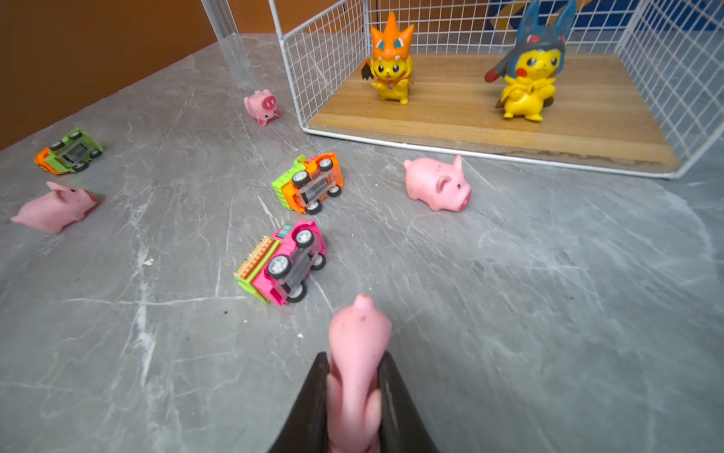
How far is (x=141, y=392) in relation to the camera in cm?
13.4

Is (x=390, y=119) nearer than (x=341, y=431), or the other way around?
(x=341, y=431)

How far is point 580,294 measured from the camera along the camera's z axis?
0.137 meters

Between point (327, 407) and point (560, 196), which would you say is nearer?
point (327, 407)

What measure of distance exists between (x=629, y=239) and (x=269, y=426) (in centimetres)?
22.3

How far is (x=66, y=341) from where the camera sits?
159 mm

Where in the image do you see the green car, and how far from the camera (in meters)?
(70,151), 0.282 meters

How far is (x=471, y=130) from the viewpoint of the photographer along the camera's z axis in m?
0.221

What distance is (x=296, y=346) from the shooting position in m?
0.139

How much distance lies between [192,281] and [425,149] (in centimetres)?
21.0

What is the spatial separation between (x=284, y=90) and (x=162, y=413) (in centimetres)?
35.3

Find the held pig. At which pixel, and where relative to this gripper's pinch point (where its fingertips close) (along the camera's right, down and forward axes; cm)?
[358, 337], offset (0.3, -1.4, -1.1)

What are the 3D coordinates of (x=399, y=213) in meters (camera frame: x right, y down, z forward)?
(0.034, -0.004, 0.189)

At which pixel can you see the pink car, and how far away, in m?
[284, 262], 0.140 m

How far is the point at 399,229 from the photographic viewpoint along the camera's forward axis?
180mm

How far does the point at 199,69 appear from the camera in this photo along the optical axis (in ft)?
1.557

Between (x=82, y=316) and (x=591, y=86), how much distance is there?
0.450m

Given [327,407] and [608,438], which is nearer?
[327,407]

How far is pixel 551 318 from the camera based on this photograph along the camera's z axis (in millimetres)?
131

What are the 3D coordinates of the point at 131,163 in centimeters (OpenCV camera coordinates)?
(-25.0, -5.8, 28.6)

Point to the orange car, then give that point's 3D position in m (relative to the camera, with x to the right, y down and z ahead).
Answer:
[309,182], at (-0.032, -0.025, 0.188)
